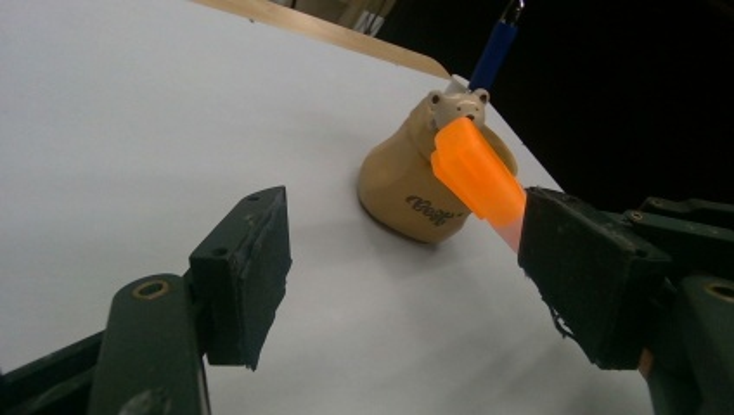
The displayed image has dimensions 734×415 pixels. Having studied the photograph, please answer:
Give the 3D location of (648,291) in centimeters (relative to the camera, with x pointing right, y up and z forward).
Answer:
(5.1, -1.5, 6.8)

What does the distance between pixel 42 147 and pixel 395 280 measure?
0.191m

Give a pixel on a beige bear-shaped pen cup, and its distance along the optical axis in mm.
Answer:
(402,185), 237 mm

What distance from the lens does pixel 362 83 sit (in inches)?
15.45

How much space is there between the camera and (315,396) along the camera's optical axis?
0.534 feet

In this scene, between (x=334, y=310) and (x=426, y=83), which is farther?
(x=426, y=83)

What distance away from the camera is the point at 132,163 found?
18.6 cm

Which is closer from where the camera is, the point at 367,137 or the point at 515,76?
the point at 367,137

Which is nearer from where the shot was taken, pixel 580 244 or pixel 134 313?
pixel 134 313

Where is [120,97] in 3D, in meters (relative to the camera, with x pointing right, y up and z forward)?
(-0.138, 0.062, 0.209)

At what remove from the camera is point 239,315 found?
71 millimetres

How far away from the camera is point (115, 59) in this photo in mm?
224

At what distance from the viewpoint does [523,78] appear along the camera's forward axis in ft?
3.810

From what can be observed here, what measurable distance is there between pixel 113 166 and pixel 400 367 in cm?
17.5

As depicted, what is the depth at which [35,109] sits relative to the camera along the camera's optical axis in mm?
177

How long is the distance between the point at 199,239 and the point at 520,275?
258 mm

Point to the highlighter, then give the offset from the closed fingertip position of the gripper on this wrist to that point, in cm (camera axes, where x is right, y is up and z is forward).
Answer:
(475, 172), offset (3.1, 1.5, 3.0)

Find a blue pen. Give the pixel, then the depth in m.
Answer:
(494, 47), 0.201 m

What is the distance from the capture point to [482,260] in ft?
1.000

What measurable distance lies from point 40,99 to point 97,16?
92 millimetres
